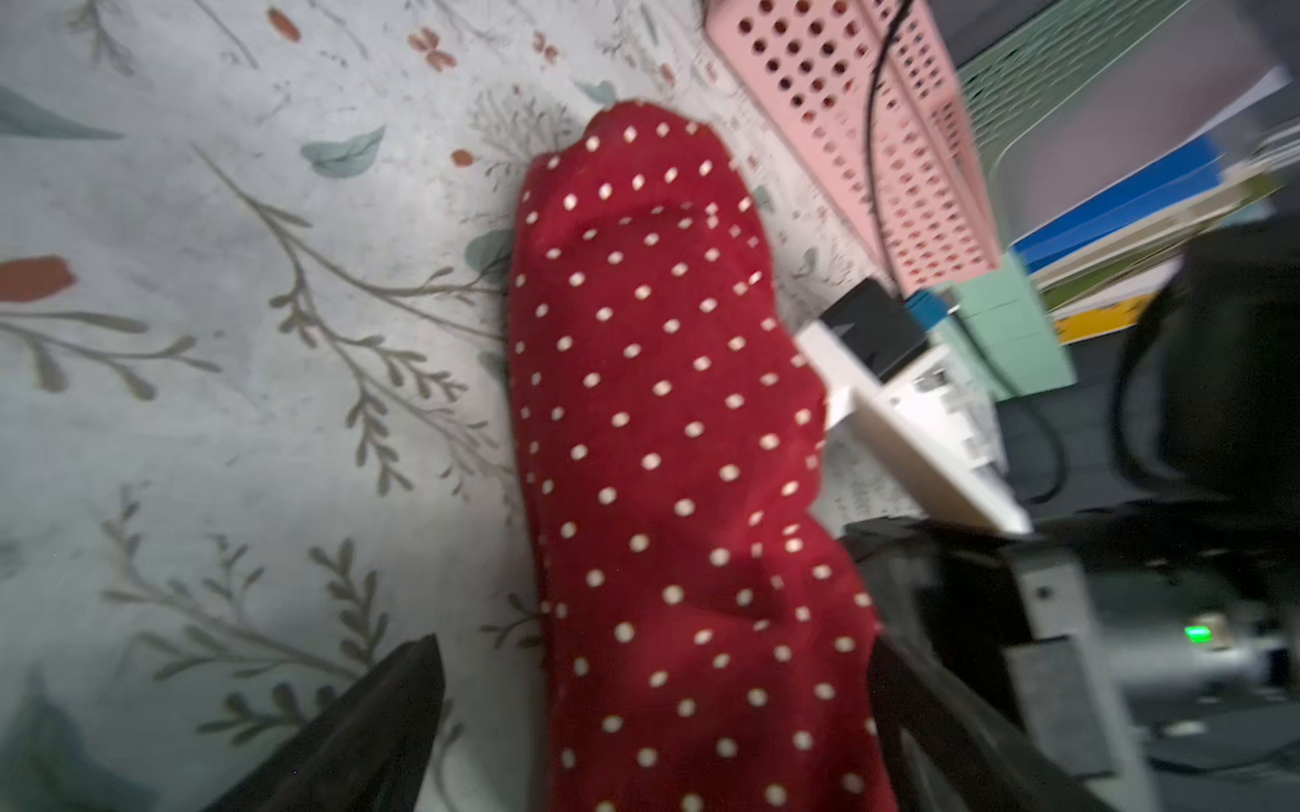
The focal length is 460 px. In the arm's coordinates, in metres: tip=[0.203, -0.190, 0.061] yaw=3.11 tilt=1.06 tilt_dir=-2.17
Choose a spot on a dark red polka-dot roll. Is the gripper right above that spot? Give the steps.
Dark red polka-dot roll: pixel (711, 624)
Going straight down, the gripper lands at: (631, 659)
Error right in the picture ≈ 0.013 m
Error up in the picture ≈ 0.006 m
Picture right, in the arm's axes = (cos(yaw), sin(yaw)) = (cos(3.11), sin(3.11)) = (-1.000, 0.032)
Picture up, in the arm's axes = (-sin(yaw), cos(yaw)) = (-0.032, -1.000)
Move = error right × picture right + error up × picture up = 0.013 × (-1.000, 0.032) + 0.006 × (-0.032, -1.000) = (-0.013, -0.006) m
New position = tip + move = (0.203, -0.190) + (-0.013, -0.006) = (0.190, -0.196) m
Length of the move = √((-0.013)² + (-0.006)²) = 0.014 m
Lined up (within 0.02 m)? 0.014 < 0.02, so yes
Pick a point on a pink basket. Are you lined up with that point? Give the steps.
Pink basket: pixel (801, 52)
Going straight down, the gripper lands at: (631, 659)
Error right in the picture ≈ 0.129 m
Error up in the picture ≈ 0.306 m
Picture right, in the arm's axes = (cos(yaw), sin(yaw)) = (cos(3.11), sin(3.11)) = (-1.000, 0.032)
Picture up, in the arm's axes = (-sin(yaw), cos(yaw)) = (-0.032, -1.000)
Move = error right × picture right + error up × picture up = 0.129 × (-1.000, 0.032) + 0.306 × (-0.032, -1.000) = (-0.139, -0.302) m
New position = tip + move = (0.203, -0.190) + (-0.139, -0.302) = (0.064, -0.492) m
Length of the move = √((-0.139)² + (-0.302)²) = 0.332 m
Lined up (within 0.02 m)? 0.332 ≥ 0.02, so no
